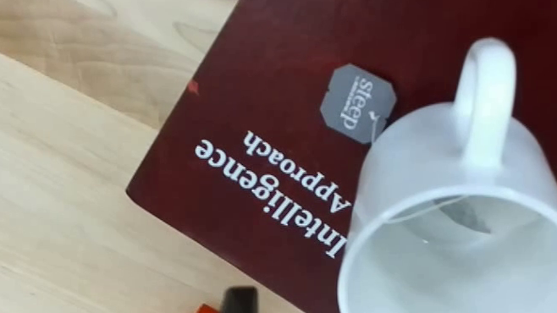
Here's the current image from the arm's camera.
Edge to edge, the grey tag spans 0.03 metres.
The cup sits 0.24 metres from the camera.
